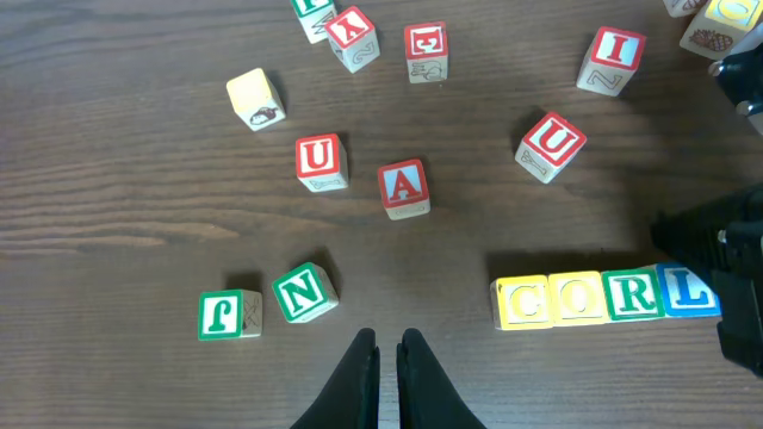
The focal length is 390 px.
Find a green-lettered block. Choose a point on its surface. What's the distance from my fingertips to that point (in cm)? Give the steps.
Where the fingertips would meet: pixel (380, 352), depth: about 9.5 cm
Green-lettered block: pixel (305, 296), depth: about 24.4 cm
Forward = object depth - fingertip depth = 24.4 - 9.5 = 14.9 cm
Right of the fingertips: about -4.8 cm
Down from the fingertips: about 1.7 cm
Distance = sqrt(forward^2 + right^2 + down^2) = sqrt(14.9^2 + (-4.8)^2 + 1.7^2) = 15.7 cm
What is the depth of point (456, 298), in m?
0.26
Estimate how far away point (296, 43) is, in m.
0.34
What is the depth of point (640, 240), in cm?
25.4
